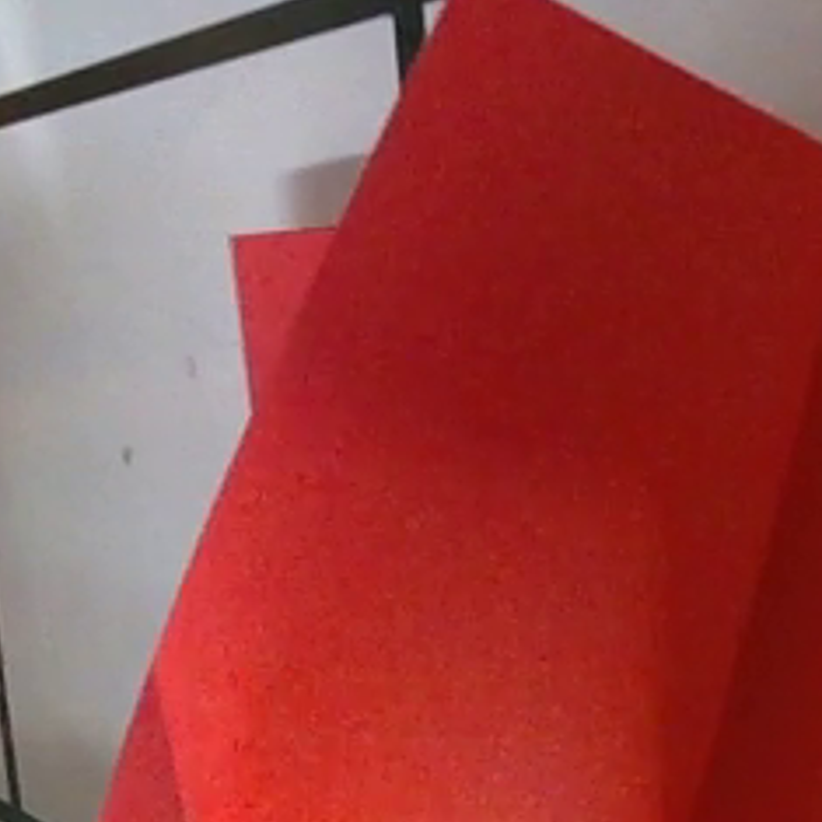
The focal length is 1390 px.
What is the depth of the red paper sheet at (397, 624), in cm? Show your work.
True span: about 3.6 cm
Edges: (195, 570), (715, 710)
Span in pixels = sqrt((715 - 195)^2 + (710 - 570)^2) = 539 px
Distance from the camera = focal length * true span / span in pixels = 1390 * 3.6 / 539 = 9.3 cm
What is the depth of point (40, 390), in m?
0.18
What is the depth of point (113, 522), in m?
0.17
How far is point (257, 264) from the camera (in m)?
0.13
